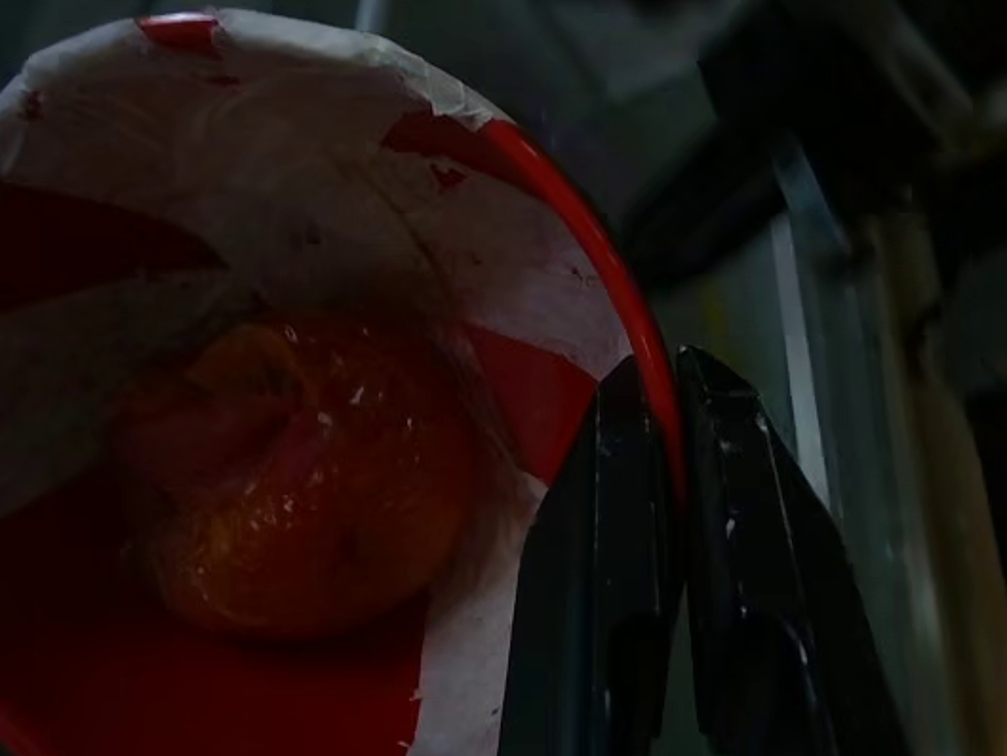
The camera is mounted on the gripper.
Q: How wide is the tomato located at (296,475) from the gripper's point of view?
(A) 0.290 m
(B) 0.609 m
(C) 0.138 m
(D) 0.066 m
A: (D)
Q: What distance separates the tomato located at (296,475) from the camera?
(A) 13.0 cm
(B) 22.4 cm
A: (A)
